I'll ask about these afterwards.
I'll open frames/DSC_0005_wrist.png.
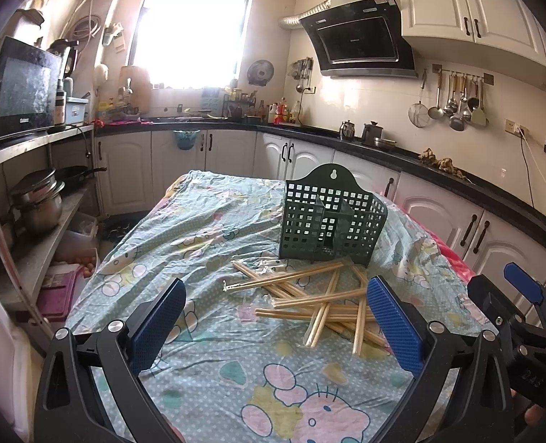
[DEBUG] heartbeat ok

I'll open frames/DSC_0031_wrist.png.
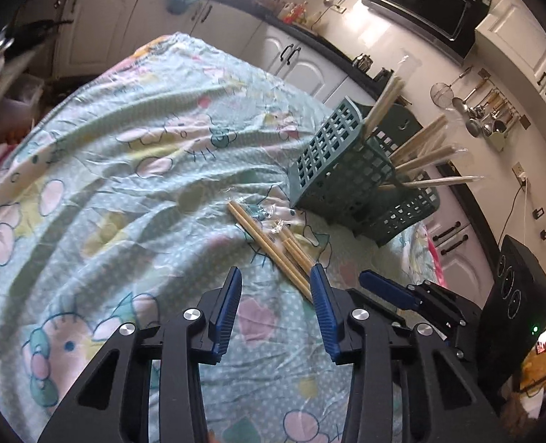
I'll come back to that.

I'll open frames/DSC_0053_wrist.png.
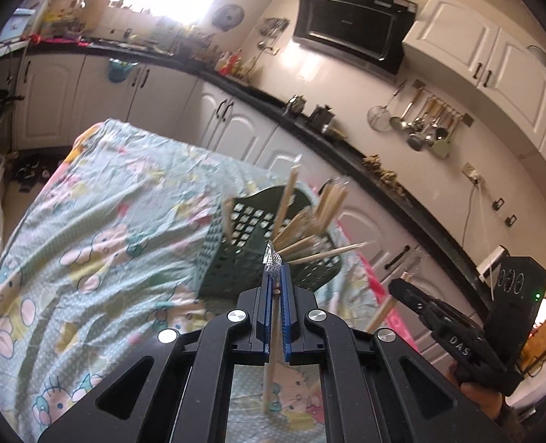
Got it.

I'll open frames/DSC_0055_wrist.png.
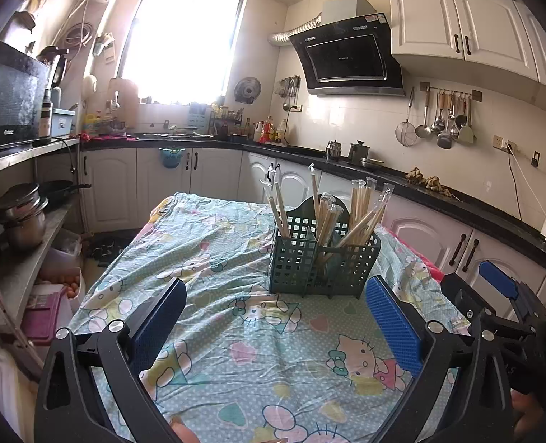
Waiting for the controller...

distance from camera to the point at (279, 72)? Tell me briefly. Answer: About 2085 mm.
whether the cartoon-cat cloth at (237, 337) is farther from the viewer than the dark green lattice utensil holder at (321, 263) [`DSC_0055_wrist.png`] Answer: No.
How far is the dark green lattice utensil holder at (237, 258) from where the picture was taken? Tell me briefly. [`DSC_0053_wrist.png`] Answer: I'd say 239 mm.
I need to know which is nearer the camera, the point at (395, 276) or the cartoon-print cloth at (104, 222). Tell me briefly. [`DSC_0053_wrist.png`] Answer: The cartoon-print cloth at (104, 222) is the nearer one.
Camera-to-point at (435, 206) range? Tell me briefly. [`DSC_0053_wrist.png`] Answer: Depth: 1038 mm.
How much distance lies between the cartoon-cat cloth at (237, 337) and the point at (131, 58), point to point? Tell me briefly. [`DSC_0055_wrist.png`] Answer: Around 2288 mm.
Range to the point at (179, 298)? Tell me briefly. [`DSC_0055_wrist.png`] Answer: Around 98 mm.
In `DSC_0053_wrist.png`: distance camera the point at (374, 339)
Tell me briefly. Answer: Maybe 65 mm.
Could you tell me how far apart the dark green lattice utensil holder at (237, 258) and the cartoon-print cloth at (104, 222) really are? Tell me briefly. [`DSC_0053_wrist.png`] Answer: Roughly 219 mm.
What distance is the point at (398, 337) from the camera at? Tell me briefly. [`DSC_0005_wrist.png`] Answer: 72 mm, roughly.
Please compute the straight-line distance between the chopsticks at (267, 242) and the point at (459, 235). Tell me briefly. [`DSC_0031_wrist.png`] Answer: About 785 mm.
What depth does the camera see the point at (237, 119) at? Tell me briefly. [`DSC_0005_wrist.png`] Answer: Close to 1913 mm.
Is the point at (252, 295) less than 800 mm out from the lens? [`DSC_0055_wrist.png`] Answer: Yes.
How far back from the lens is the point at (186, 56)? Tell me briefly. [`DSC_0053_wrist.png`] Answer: Roughly 1353 mm from the viewpoint.
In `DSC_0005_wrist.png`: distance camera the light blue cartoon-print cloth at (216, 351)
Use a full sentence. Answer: The light blue cartoon-print cloth at (216, 351) sits about 205 mm away.
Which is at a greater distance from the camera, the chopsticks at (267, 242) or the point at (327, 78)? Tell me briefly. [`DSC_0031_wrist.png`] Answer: It's the point at (327, 78).
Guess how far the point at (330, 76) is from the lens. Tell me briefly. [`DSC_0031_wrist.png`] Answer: Its depth is about 844 mm.
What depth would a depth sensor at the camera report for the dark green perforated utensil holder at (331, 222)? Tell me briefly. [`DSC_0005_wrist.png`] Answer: It's about 354 mm away.
